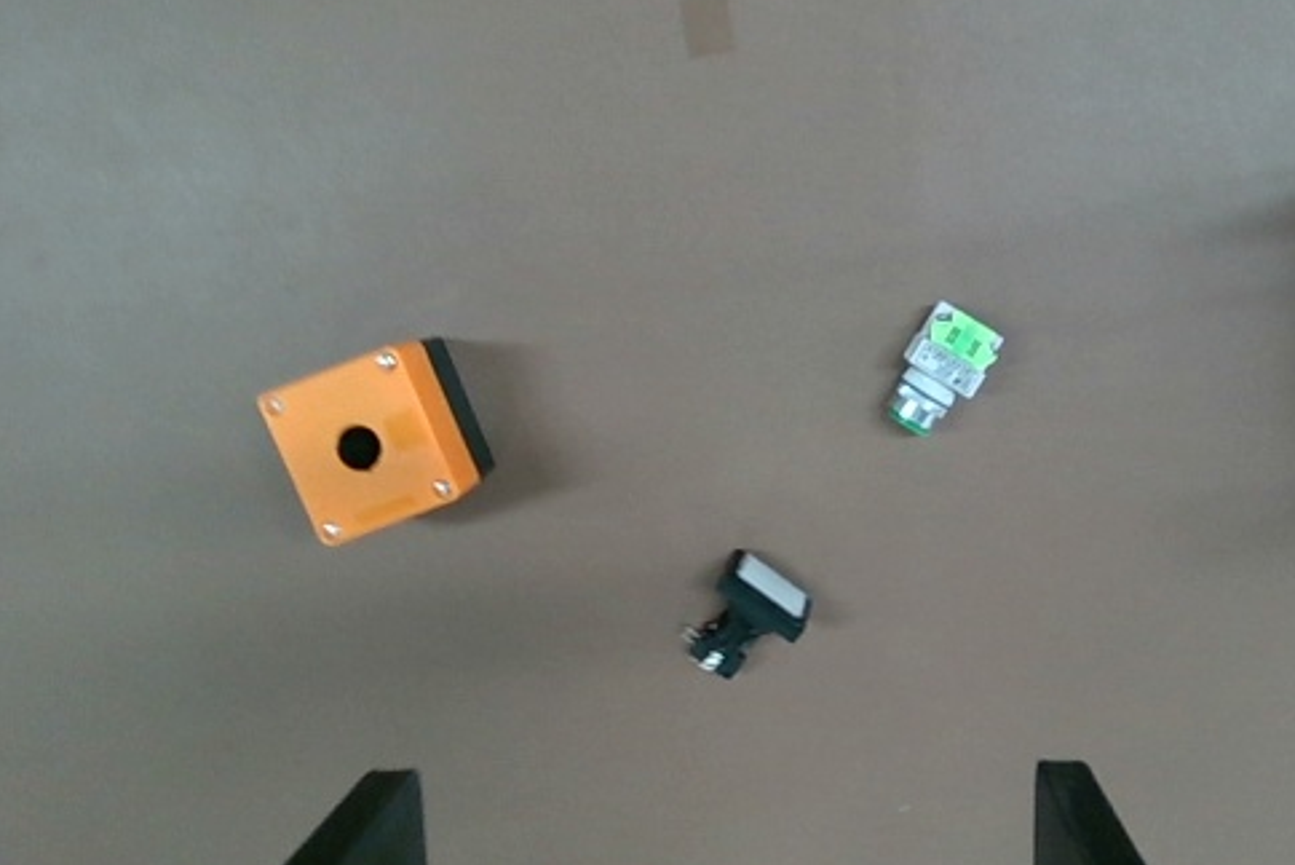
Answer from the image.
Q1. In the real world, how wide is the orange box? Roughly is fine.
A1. approx. 89mm

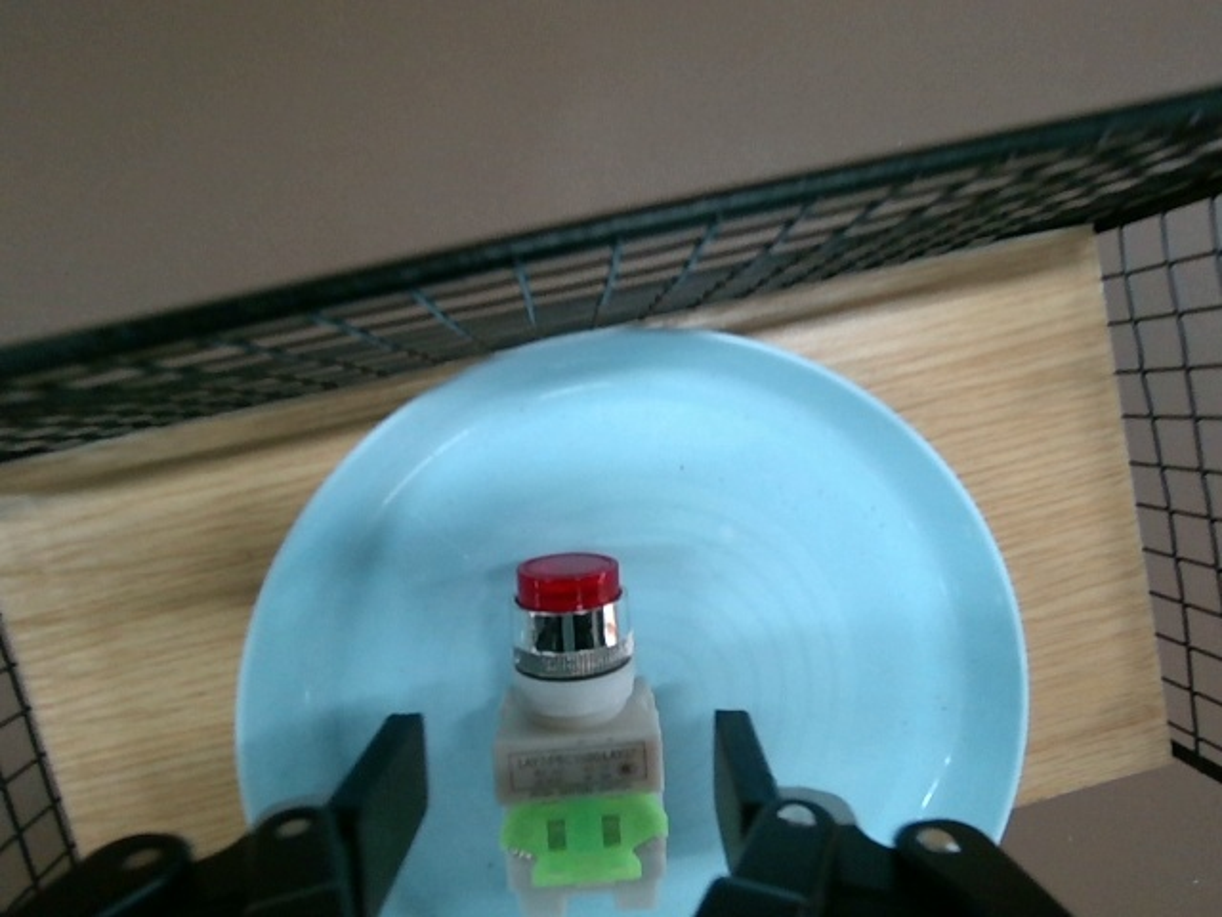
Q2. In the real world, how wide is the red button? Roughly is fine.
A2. approx. 22mm

